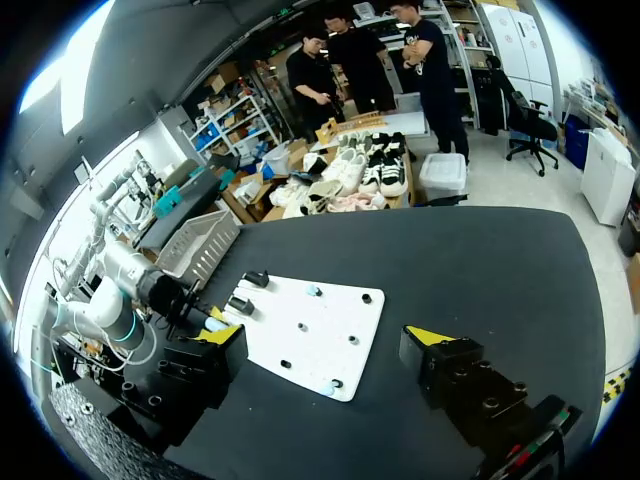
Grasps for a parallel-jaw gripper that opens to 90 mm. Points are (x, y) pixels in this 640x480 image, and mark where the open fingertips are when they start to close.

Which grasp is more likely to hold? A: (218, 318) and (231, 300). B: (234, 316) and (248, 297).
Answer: B

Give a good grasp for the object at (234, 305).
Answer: [[240, 320], [252, 298]]

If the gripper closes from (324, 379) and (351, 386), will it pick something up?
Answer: Yes

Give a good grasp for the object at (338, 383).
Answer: [[336, 395], [338, 371]]

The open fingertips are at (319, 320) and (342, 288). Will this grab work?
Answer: No

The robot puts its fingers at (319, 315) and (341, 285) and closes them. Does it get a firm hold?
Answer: No

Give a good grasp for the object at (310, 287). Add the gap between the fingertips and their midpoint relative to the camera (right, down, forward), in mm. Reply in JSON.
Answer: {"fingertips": [[309, 302], [322, 284]], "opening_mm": 35, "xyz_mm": [-13, 65, 319]}

